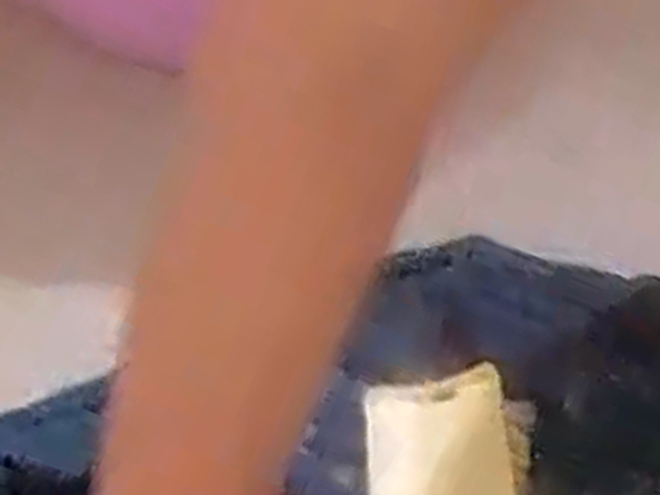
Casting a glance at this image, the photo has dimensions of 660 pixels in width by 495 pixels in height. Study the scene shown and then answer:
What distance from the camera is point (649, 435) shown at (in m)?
0.436

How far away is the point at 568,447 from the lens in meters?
0.434

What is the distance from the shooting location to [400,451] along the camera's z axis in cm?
42.8

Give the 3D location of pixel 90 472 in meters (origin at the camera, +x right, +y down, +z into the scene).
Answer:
(-0.084, 0.080, 0.439)

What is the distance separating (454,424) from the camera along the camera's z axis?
43.4 centimetres

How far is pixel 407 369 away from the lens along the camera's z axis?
45.4 cm

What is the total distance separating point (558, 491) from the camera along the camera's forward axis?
0.423 m

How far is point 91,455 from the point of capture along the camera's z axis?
0.443 m

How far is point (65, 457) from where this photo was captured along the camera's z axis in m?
0.445

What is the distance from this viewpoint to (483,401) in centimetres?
43.7
